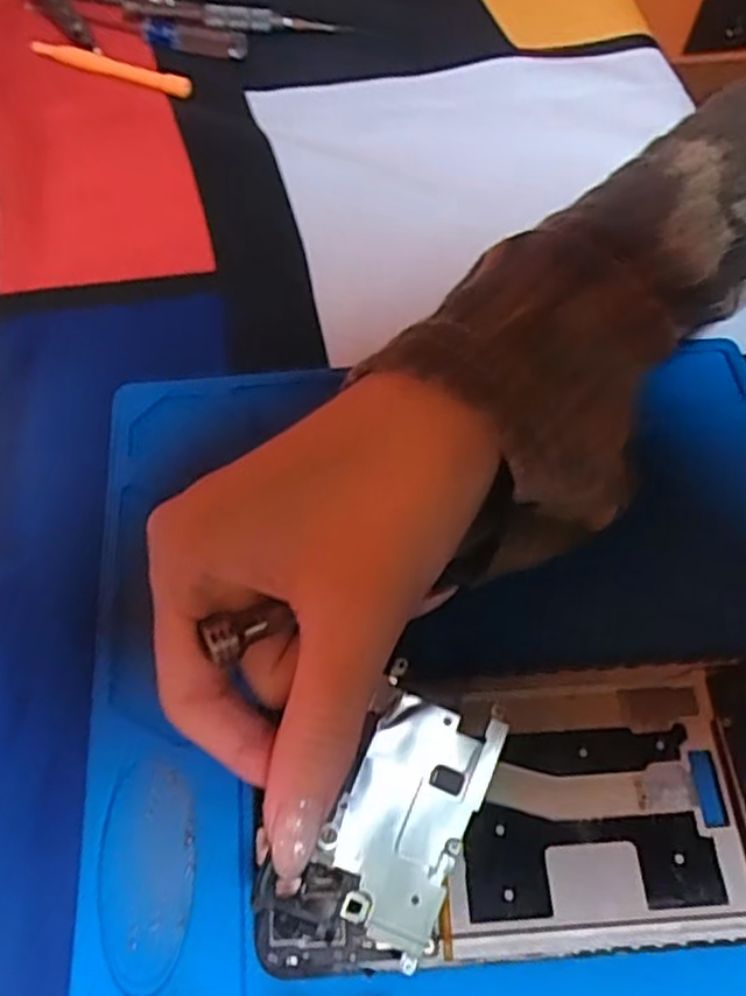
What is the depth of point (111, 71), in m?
0.362
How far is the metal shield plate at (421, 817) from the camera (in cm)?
18.7
